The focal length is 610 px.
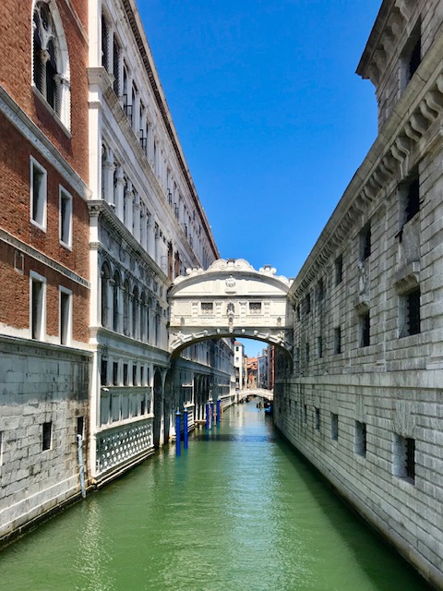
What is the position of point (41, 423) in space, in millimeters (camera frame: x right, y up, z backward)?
(-3995, -2830, -13445)

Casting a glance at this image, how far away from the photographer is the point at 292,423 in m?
30.9

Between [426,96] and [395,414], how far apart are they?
19.1 feet

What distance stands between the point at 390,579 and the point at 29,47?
1251 centimetres

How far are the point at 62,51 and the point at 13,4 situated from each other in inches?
140

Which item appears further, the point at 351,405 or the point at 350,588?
the point at 351,405

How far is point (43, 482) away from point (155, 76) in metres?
18.9

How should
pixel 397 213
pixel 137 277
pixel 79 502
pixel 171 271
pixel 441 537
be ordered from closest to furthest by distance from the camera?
pixel 441 537 → pixel 397 213 → pixel 79 502 → pixel 137 277 → pixel 171 271

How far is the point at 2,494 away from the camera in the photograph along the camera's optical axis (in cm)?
1134

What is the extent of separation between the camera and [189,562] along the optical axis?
37.6ft

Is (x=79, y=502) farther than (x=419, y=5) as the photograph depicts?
Yes

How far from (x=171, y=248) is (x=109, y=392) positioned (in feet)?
49.5

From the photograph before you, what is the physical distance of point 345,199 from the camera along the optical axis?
1574cm

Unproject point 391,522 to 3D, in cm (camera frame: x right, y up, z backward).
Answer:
(325, -433, -1160)

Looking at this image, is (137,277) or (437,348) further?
(137,277)

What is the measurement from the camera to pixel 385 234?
43.0ft

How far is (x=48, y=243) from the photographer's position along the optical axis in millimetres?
14141

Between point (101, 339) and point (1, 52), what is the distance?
8.72 m

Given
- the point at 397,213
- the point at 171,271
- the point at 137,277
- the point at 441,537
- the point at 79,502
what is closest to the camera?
the point at 441,537

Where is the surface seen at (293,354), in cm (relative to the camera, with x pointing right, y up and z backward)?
(356, -288, -2988)

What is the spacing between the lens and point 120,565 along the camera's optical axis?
441 inches

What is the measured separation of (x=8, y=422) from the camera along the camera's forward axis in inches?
462

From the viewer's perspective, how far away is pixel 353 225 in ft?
54.0
